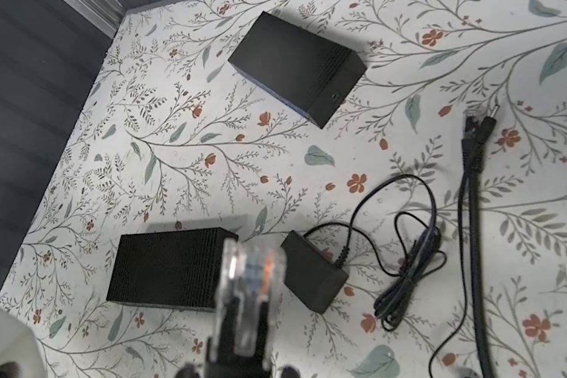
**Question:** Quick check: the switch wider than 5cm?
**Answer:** Yes.

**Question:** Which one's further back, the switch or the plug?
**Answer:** The switch.

